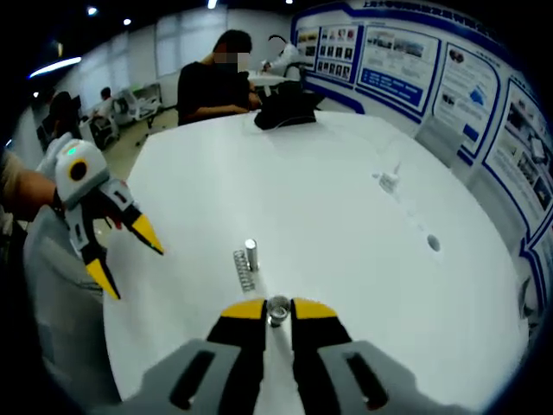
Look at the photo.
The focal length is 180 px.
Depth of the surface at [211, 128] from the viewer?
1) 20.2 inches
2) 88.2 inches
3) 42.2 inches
1
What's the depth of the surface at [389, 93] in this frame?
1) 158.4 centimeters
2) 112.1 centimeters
1
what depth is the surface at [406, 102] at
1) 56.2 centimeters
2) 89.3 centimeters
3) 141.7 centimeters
3
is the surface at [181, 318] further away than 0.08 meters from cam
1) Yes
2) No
1
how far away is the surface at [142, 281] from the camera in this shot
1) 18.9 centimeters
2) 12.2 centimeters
1
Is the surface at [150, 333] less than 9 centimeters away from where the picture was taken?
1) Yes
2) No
2
